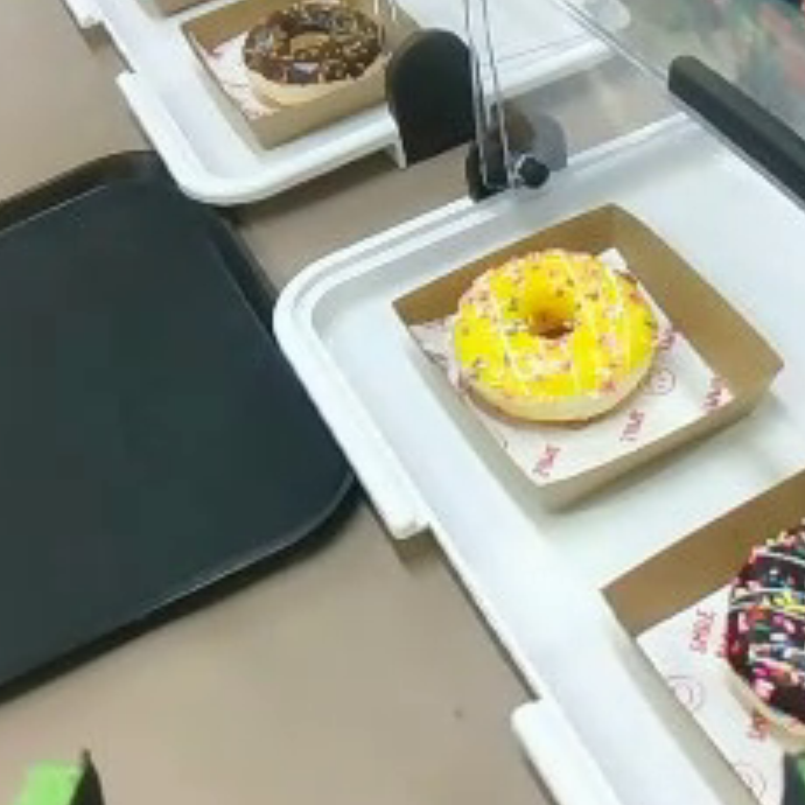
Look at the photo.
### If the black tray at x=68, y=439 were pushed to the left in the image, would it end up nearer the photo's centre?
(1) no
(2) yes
1

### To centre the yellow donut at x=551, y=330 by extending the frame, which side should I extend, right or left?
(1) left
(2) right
2

